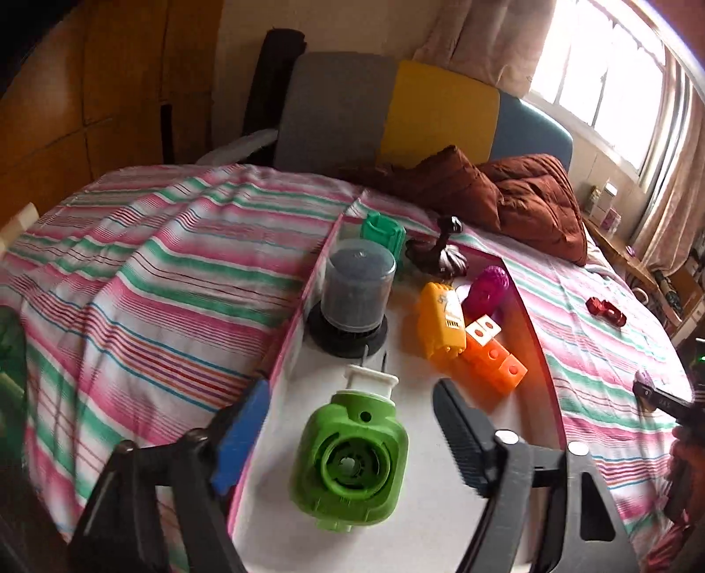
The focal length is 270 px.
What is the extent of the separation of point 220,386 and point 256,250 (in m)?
0.153

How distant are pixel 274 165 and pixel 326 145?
0.214m

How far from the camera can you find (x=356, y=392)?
131 millimetres

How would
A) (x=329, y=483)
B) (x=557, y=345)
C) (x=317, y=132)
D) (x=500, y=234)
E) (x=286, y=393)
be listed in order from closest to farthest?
(x=329, y=483)
(x=286, y=393)
(x=557, y=345)
(x=500, y=234)
(x=317, y=132)

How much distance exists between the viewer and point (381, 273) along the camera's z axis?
15.6cm

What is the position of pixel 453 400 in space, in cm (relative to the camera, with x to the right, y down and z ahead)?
(3.7, 3.4, 8.9)

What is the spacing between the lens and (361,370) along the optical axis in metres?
0.146

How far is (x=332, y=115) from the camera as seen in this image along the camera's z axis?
761 mm

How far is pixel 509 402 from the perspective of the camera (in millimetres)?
173

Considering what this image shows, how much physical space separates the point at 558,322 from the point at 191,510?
37.5 cm

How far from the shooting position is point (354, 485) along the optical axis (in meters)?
0.095

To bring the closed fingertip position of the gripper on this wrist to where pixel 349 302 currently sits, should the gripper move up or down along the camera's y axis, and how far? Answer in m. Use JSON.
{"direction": "up", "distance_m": 0.038}

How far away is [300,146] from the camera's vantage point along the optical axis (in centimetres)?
83.8

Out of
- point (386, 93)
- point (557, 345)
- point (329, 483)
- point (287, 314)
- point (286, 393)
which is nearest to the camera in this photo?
point (329, 483)

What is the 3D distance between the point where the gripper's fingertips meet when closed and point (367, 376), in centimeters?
1.8

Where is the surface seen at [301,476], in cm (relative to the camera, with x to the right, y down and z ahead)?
(-2.0, 7.1, 9.8)

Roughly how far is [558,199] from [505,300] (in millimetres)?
449

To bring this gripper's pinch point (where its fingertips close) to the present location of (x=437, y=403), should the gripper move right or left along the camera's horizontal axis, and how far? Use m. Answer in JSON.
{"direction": "right", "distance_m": 0.036}

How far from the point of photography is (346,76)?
0.683 m

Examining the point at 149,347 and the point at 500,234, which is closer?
the point at 149,347

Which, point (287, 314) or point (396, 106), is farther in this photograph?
point (396, 106)

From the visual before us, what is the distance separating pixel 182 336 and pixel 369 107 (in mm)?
914

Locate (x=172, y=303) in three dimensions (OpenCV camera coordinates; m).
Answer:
(-0.154, -0.004, 0.198)

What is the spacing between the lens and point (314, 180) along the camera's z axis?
16.18 inches

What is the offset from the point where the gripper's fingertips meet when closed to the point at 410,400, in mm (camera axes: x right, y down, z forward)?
(40, 26, 37)

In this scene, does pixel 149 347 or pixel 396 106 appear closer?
pixel 149 347

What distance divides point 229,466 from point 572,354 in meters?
0.338
